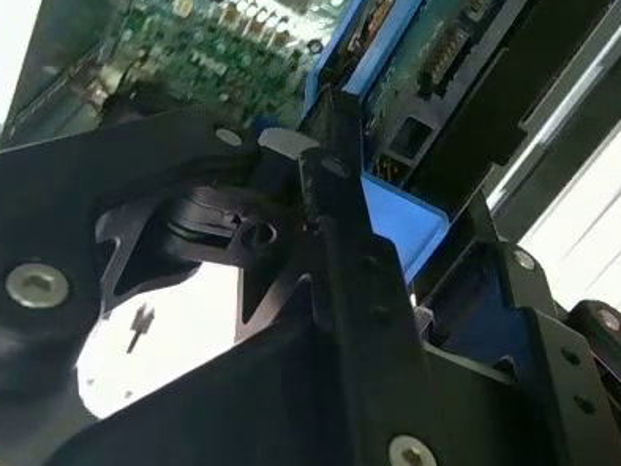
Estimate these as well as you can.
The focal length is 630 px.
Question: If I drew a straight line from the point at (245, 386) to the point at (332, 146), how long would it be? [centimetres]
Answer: The real-world distance between the point at (245, 386) and the point at (332, 146) is approximately 6.1 centimetres.

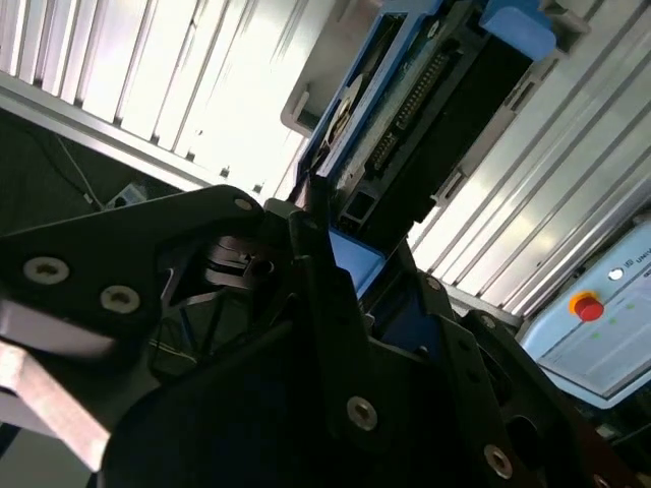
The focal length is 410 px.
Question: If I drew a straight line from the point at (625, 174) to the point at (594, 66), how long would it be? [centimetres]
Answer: The real-world distance between the point at (625, 174) and the point at (594, 66) is approximately 13.4 centimetres.

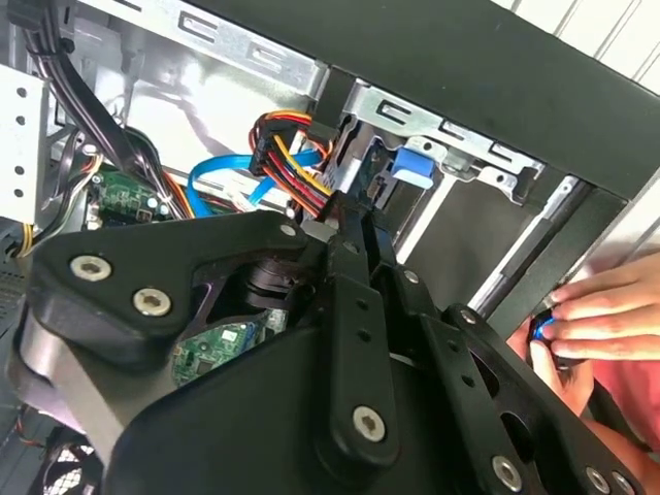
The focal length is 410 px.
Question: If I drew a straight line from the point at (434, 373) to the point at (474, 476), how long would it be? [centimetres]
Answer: The real-world distance between the point at (434, 373) and the point at (474, 476) is approximately 2.4 centimetres.

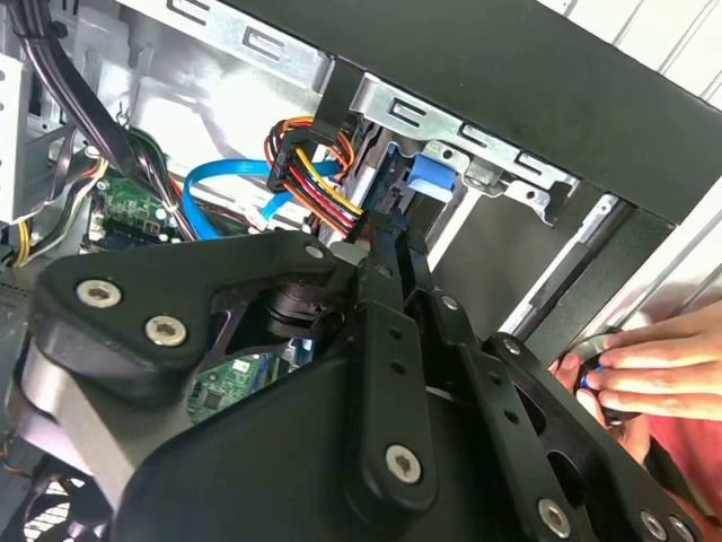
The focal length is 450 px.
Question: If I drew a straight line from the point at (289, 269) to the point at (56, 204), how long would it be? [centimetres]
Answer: The real-world distance between the point at (289, 269) and the point at (56, 204) is approximately 30.9 centimetres.

